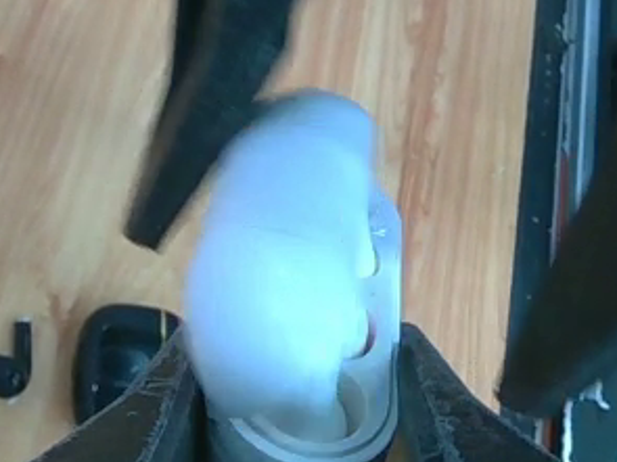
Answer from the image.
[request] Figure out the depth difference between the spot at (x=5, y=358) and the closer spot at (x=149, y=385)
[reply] 21.5 centimetres
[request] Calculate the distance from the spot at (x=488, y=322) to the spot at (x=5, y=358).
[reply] 22.5 centimetres
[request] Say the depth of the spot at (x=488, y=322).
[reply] 43.6 centimetres
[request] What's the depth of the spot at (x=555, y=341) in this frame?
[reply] 16.8 centimetres
